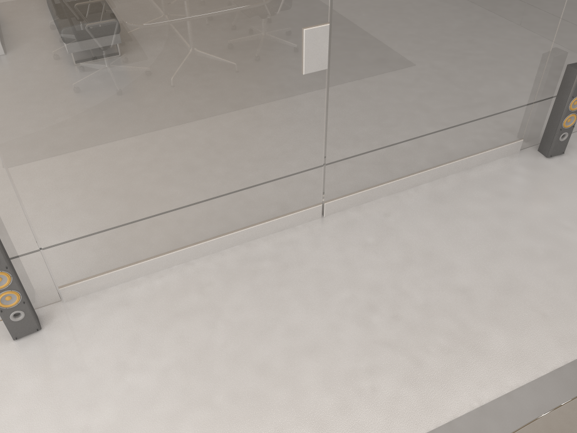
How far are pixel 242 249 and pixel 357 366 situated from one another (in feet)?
3.55

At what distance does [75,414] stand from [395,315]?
174 cm

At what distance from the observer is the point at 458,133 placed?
387 cm

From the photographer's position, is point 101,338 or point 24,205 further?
point 101,338

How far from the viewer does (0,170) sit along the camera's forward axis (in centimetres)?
258

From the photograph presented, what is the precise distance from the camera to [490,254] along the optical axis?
348cm

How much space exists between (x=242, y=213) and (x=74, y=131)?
115cm

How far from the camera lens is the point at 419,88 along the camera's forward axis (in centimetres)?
345

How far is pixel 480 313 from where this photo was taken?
10.2ft

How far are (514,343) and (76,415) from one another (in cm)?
227

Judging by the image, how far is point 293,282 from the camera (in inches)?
130

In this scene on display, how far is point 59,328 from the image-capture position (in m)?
3.06

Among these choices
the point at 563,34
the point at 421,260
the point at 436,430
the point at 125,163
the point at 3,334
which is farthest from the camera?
the point at 563,34

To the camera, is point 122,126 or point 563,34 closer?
point 122,126

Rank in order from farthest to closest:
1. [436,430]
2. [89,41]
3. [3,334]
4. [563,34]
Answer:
[563,34] → [3,334] → [436,430] → [89,41]

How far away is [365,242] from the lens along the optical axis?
3.56 metres

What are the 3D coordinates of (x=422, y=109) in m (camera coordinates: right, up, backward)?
(0.85, 0.68, -3.58)

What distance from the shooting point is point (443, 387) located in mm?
2768

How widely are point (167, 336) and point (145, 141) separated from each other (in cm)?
105

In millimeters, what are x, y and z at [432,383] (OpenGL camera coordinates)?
(722, -835, -2787)

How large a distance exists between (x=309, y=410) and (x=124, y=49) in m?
1.89

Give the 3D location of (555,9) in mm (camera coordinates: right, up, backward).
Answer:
(1684, 1304, -3569)

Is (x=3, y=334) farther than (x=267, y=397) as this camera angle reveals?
Yes
